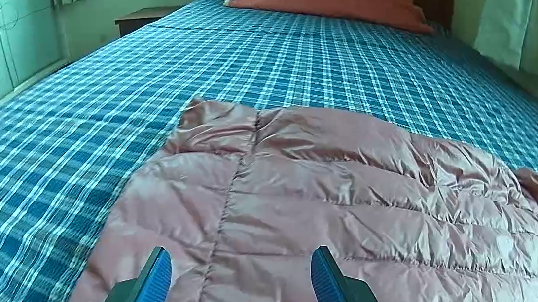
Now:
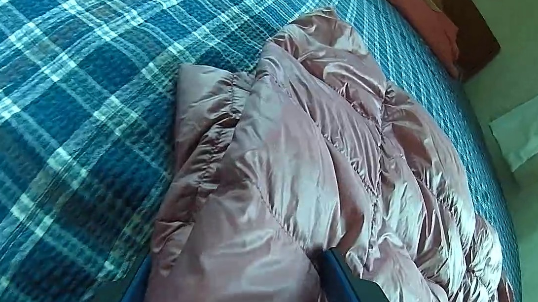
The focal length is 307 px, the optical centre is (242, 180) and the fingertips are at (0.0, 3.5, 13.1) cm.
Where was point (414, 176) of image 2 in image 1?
[294, 159]
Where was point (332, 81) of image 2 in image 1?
[199, 147]
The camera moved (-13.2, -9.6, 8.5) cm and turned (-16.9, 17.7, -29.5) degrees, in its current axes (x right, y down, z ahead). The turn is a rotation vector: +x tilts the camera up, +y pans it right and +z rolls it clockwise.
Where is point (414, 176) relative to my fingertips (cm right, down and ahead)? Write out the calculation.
In image 1: (294, 159)
Lens distortion: too large to triangulate
Depth by eye ≈ 19.8 cm
Right of the camera ≈ 12.6 cm
Down from the camera ≈ -0.4 cm
Offset = (right, down, depth) - fingertips = (12.6, -0.4, 19.8) - (0.0, 3.5, 13.1) = (12.6, -3.9, 6.7) cm
Between the fingers? no
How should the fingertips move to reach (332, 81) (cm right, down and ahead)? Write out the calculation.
In image 1: (199, 147)
Lens distortion: small
Without the rotation = (199, 147) rotated by (16.9, -17.7, 29.5) degrees = (142, -3)
Parallax in x = 142 - 332 = -190 px
Pixels from centre = 142 - 242 = -100 px
Depth = (focal length * move right - pixels from centre * move ahead) / parallax = (307 * (-13.2) - (-100) * 8.5) / (-190) = (-4052.4 - (-850)) / (-190) = -3202.4 / (-190) = 16.9 cm
Right of the camera ≈ 5.3 cm
Down from the camera ≈ -5.8 cm
Offset = (right, down, depth) - fingertips = (5.3, -5.8, 16.9) - (0.0, 3.5, 13.1) = (5.3, -9.3, 3.8) cm
Between the fingers? no
